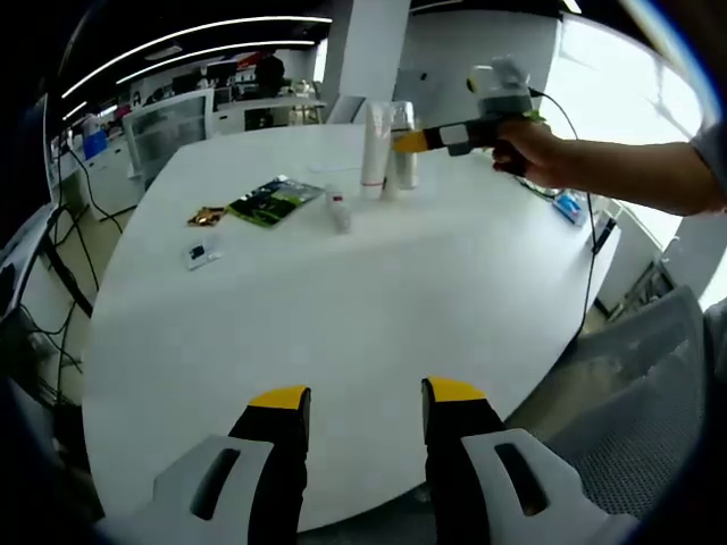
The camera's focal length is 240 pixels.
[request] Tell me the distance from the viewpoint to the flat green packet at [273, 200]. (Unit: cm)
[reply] 39.0cm
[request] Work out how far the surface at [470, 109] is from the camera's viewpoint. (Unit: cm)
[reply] 211.8cm
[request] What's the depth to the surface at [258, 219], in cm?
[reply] 34.7cm
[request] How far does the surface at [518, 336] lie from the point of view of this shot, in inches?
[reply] 10.0in
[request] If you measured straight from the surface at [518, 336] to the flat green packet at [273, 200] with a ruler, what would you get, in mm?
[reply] 435mm
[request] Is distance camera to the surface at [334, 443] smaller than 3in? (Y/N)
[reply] N
